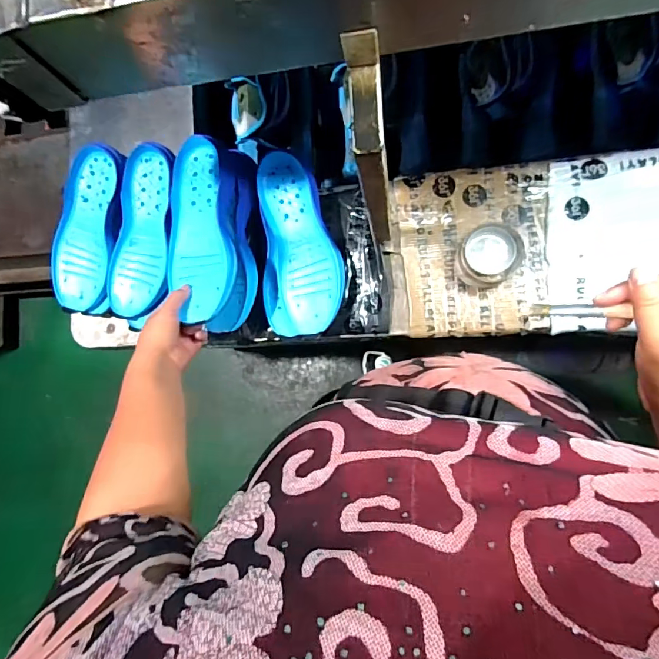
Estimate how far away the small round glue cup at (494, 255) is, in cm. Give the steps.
Edge pixels: (456, 255), (523, 255)
True size ≈ 9.5 cm
Apparent size = 523 - 456 = 67 px
Focal length ≈ 440 px
Depth = focal length * true size / apparent size = 440 * 9.5 / 67 = 62.4 cm
